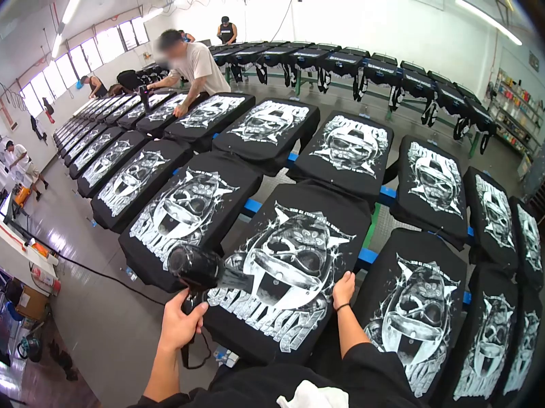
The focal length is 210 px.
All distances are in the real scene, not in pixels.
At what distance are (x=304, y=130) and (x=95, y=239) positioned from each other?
220.3 cm

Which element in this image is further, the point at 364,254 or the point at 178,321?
the point at 364,254

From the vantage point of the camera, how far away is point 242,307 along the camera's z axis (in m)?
0.59

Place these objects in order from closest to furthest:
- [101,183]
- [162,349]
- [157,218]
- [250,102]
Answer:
[162,349]
[157,218]
[101,183]
[250,102]

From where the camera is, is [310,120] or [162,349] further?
[310,120]

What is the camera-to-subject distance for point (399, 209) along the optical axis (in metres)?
0.78

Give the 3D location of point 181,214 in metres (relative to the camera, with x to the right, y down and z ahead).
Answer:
(-0.385, 0.044, 0.825)

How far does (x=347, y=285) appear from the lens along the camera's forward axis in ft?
1.86

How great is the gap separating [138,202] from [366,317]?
43.23 inches

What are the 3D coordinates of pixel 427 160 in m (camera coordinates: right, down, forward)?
(0.866, -0.242, 0.916)

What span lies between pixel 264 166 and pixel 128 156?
3.280 feet

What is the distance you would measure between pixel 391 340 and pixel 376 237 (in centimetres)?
115.1

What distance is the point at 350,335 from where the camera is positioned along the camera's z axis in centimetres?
42.1

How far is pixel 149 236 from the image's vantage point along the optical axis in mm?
771

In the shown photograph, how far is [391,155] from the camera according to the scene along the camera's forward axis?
2.47m

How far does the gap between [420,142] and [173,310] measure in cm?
138.1

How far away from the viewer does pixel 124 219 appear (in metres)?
0.84

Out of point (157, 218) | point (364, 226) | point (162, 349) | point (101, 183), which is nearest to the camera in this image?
point (162, 349)

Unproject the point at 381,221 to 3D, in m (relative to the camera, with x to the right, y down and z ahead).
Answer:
(0.975, 0.158, 1.695)

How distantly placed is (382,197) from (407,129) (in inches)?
101.38

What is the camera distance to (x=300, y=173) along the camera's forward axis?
2.972 ft

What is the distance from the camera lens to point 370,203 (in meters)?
0.82

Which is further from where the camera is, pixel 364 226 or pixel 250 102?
pixel 250 102
